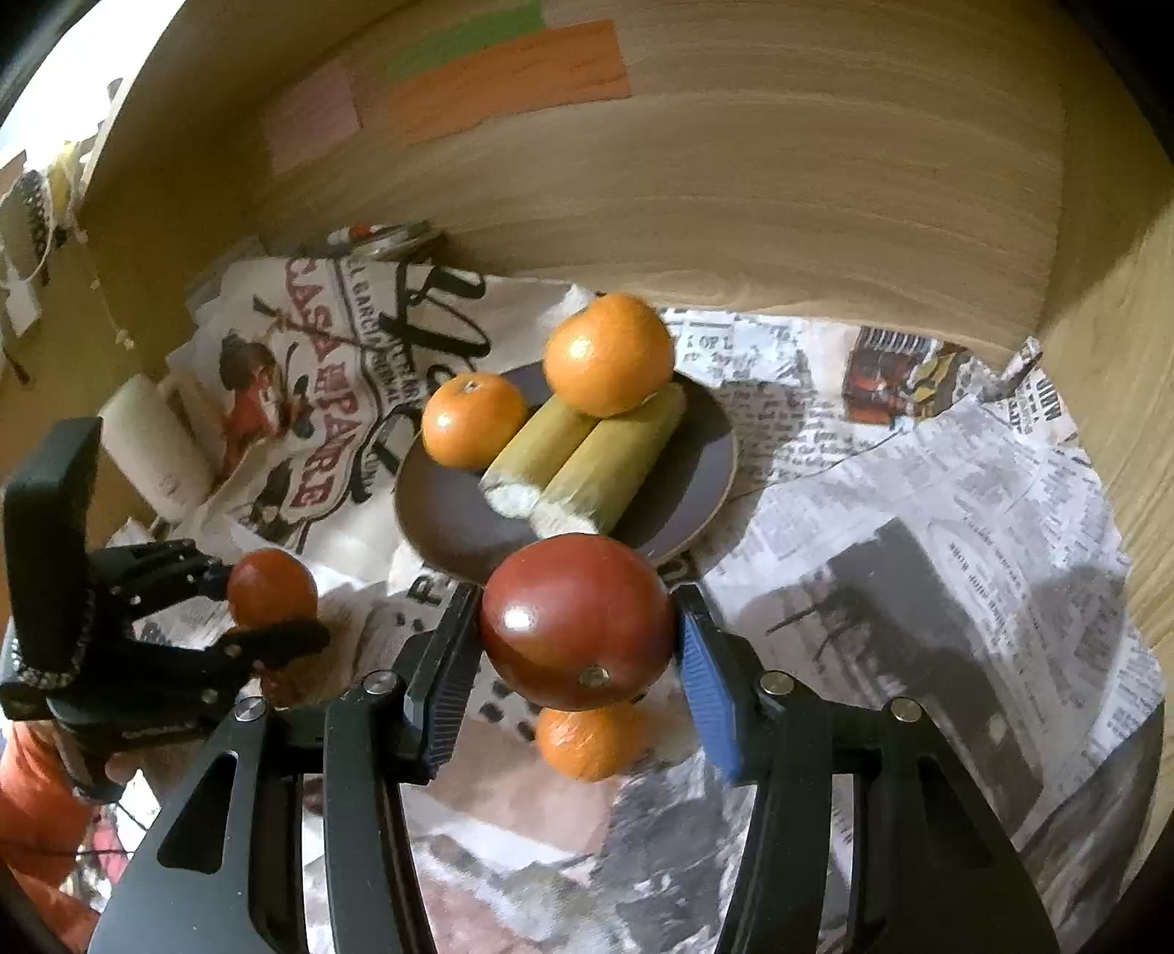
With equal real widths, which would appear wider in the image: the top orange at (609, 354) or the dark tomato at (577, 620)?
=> the dark tomato
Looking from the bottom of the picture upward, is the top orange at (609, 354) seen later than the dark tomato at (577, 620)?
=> yes
